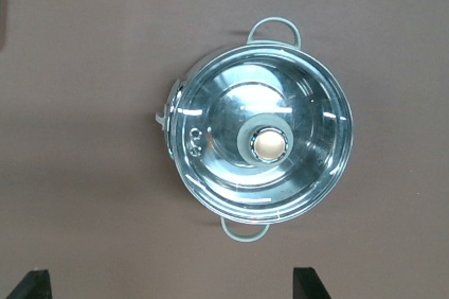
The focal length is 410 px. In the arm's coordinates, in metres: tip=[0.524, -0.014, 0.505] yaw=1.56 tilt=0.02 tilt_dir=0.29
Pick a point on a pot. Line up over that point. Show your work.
Pot: pixel (256, 120)
Where the gripper would land: (186, 131)
Offset right in the image ~ 0.088 m
Offset up in the image ~ 0.020 m
Image right, in the arm's axes = (cos(yaw), sin(yaw)) = (cos(1.56), sin(1.56)) = (0.011, 1.000)
Image up, in the arm's axes = (-sin(yaw), cos(yaw)) = (-1.000, 0.011)
Move = offset right * image right + offset up * image up = 0.088 * (0.011, 1.000) + 0.020 * (-1.000, 0.011) = (-0.019, 0.088) m
Goal = tip + move = (0.524, -0.014) + (-0.019, 0.088) = (0.505, 0.074) m
Length of the move = sqrt((-0.019)**2 + 0.088**2) = 0.090 m
Lined up to begin with (within 0.02 m)? 0.090 >= 0.02, so no
